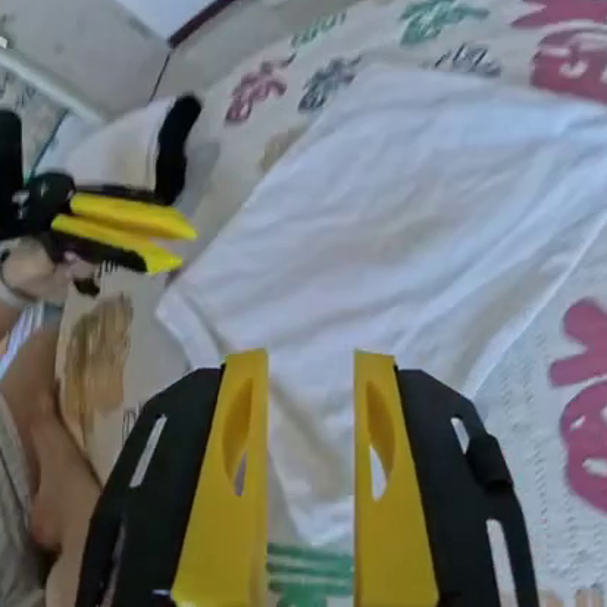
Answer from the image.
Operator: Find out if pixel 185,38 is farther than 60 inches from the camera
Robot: yes
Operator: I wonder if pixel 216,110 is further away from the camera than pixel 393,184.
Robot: yes
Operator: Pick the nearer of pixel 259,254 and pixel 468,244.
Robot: pixel 468,244
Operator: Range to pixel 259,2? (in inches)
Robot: 75.1 inches
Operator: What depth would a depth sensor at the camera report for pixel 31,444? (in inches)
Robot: 18.5 inches
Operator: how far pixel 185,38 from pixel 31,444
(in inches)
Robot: 107.1 inches
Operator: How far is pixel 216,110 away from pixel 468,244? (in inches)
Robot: 16.9 inches
